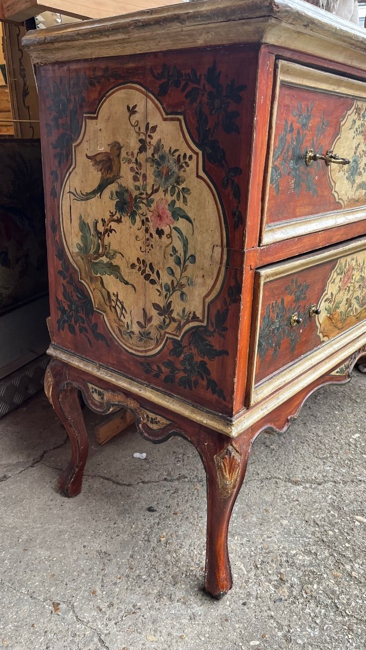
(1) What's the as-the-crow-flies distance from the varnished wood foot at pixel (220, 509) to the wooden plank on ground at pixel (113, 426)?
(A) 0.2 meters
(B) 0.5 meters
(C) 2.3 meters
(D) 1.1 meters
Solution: (B)
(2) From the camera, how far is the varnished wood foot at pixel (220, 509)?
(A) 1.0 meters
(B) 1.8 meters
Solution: (A)
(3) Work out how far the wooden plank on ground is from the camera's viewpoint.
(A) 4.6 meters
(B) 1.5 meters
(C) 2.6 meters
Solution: (B)
